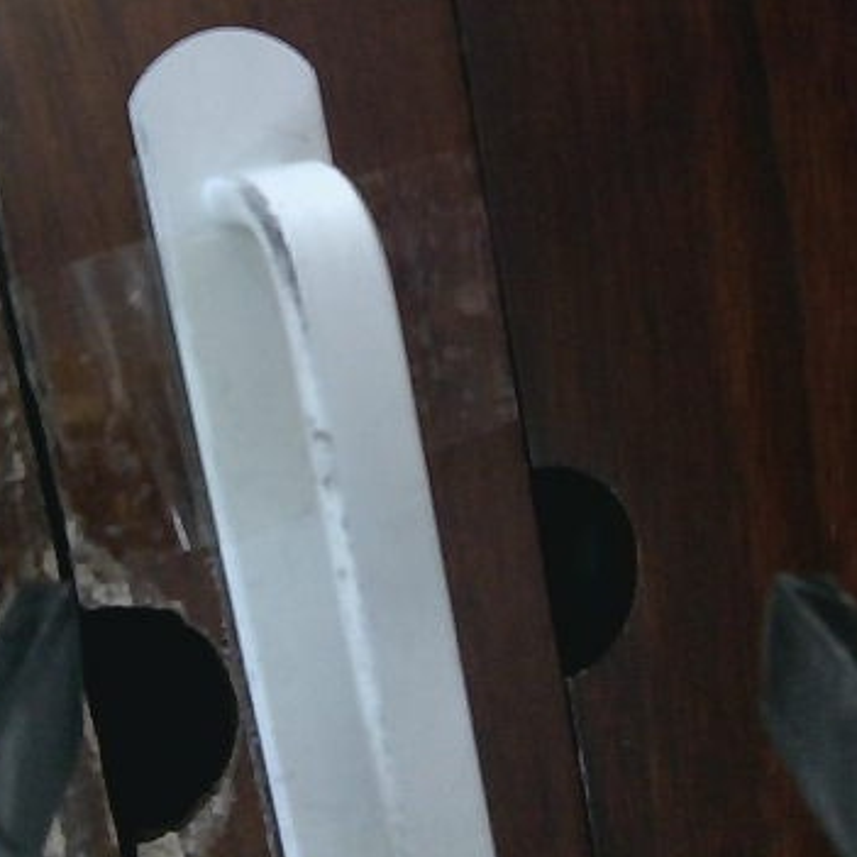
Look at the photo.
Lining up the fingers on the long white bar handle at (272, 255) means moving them 2 centimeters to the left and 5 centimeters up.
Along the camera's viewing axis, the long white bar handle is 15 centimeters out.
